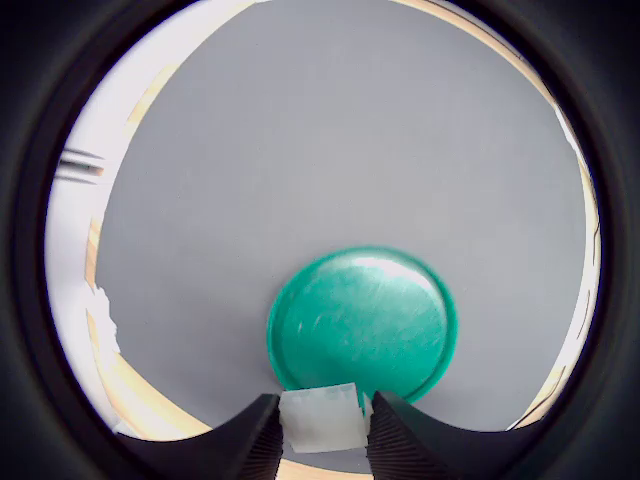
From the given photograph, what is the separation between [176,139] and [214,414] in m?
0.168

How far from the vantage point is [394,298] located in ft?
0.381

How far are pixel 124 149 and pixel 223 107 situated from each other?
0.308ft

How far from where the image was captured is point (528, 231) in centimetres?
11.4

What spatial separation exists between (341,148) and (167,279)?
0.365 feet

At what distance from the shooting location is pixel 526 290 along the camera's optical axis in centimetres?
11.3

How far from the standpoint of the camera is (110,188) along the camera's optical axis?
13.5 cm

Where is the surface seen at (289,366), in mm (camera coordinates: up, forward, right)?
(-54, 119, -15)

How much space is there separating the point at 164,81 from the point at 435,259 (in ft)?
0.741

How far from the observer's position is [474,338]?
11.6cm

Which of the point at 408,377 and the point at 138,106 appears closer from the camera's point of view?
the point at 408,377

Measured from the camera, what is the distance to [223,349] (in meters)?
0.125

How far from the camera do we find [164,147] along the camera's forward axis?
13.1 centimetres

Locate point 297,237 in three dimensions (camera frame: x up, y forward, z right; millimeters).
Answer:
(5, 124, -11)

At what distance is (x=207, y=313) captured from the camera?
4.96 inches

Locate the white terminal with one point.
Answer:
(323, 419)

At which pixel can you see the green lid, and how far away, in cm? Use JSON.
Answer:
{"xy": [362, 325], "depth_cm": 11.7}
